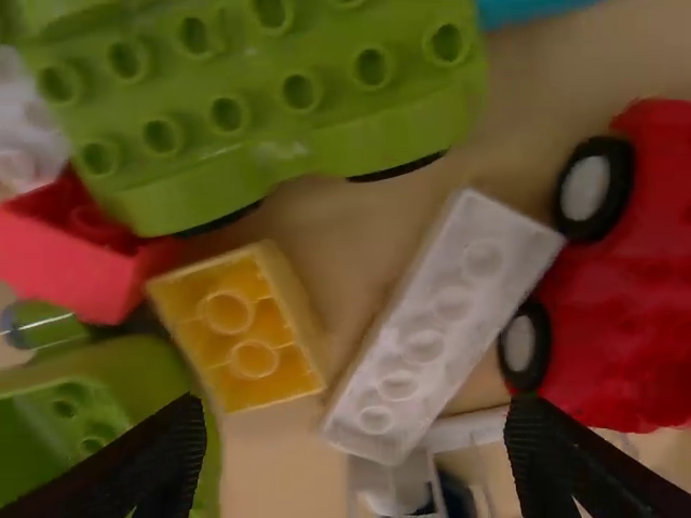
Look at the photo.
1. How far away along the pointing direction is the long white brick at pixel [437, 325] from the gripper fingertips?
Approximately 3.5 cm
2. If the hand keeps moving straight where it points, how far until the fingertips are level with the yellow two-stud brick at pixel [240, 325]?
Approximately 2.6 cm
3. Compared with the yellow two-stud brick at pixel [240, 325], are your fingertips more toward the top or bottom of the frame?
Bottom
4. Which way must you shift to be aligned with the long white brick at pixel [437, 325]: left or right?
Right
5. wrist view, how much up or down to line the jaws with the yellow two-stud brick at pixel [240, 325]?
Up 0.6 cm
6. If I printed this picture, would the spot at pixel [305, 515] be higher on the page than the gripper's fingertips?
No
